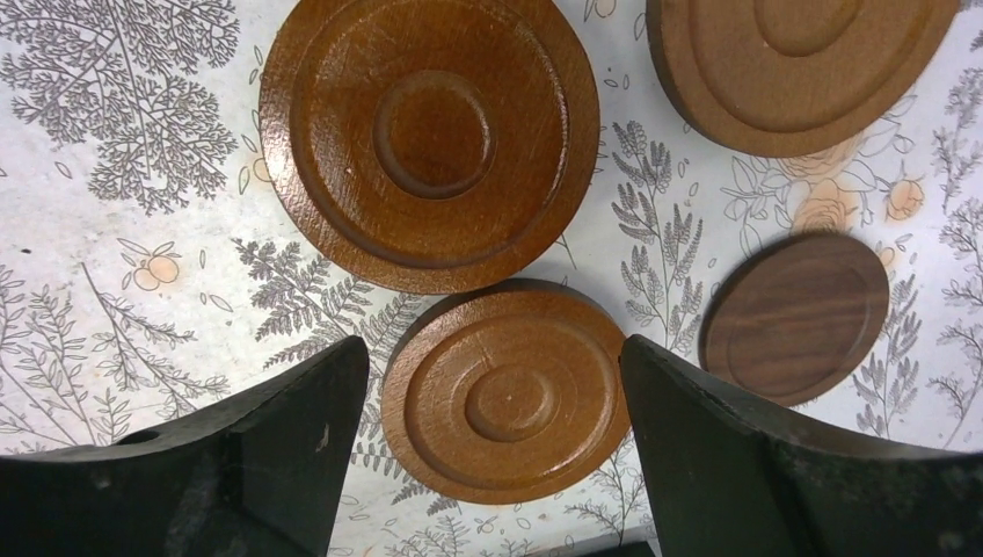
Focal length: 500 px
1. How far does the coaster located at (507, 398) sit from the gripper fingertips?
0.071 m.
